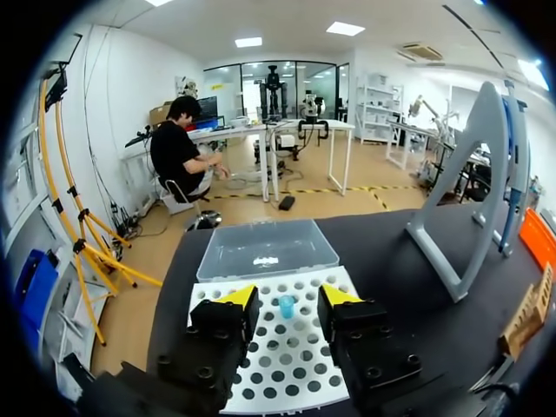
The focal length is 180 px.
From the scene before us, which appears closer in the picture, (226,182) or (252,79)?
(226,182)

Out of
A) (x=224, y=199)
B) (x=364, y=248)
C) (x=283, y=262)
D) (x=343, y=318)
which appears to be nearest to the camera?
(x=343, y=318)

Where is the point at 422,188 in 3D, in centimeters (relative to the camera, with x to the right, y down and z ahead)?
(189.5, -40.1, 206.1)

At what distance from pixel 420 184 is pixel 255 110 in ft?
15.225

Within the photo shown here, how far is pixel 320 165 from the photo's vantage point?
2.604 meters

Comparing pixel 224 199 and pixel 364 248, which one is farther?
pixel 224 199

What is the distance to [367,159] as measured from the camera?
2905 mm

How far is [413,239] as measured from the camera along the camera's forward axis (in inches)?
10.27

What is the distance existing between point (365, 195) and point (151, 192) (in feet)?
8.531

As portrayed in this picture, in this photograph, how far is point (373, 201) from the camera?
179.9 centimetres

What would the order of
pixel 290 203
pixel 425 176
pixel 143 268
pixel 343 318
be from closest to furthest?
pixel 343 318 → pixel 143 268 → pixel 290 203 → pixel 425 176

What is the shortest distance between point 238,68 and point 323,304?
231.15 inches

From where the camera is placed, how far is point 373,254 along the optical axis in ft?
0.792

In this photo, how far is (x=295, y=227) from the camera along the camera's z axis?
244mm

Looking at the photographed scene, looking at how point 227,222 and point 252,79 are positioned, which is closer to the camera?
point 227,222

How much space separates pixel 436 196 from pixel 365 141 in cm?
452.5

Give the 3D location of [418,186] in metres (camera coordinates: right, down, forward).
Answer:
(1.867, -0.446, 2.128)

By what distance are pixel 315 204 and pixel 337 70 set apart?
5010 millimetres

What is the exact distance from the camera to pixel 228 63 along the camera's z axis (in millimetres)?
3643

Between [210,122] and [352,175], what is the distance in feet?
6.043

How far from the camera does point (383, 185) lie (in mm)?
2099

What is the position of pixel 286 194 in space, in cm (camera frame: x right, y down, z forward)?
(-1.1, -24.5, 193.1)

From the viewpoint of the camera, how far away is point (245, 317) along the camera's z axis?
0.257ft
